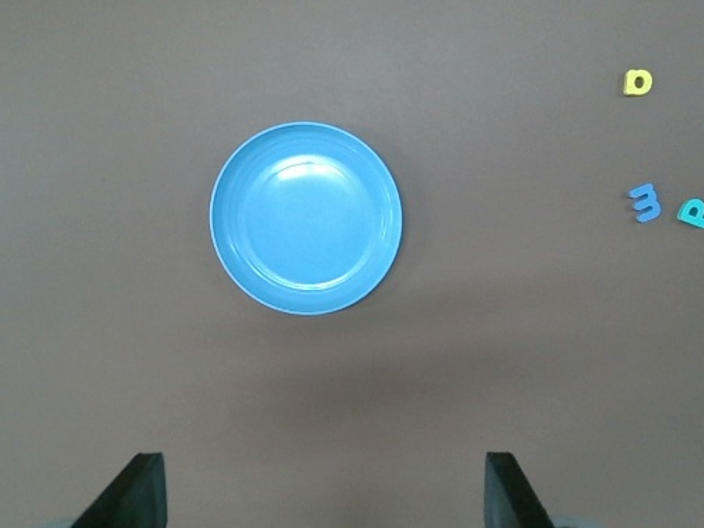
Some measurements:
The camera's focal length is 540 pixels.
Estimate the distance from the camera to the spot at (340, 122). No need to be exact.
Roughly 56 centimeters.

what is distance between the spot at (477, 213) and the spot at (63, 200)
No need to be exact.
Roughly 45 centimeters.

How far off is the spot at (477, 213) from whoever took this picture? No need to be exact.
Roughly 57 centimeters.

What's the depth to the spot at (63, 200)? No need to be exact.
Roughly 59 centimeters.

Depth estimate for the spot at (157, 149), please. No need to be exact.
Roughly 57 centimeters.

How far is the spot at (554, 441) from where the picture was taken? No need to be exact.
Roughly 60 centimeters.

